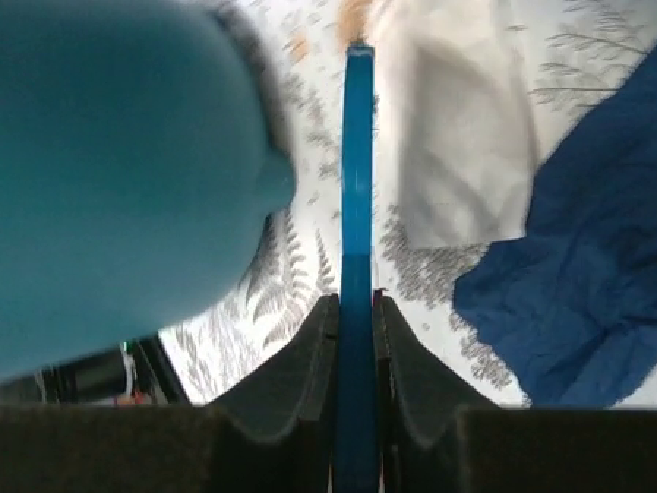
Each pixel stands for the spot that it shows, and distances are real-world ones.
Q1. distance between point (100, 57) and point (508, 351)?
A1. 0.211m

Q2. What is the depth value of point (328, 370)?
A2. 0.095m

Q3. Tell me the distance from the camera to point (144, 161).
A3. 0.262m

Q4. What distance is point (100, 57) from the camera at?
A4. 0.251m

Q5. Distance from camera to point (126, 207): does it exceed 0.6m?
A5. no

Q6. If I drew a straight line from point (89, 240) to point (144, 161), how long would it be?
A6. 0.042m

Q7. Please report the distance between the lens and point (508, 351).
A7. 0.222m

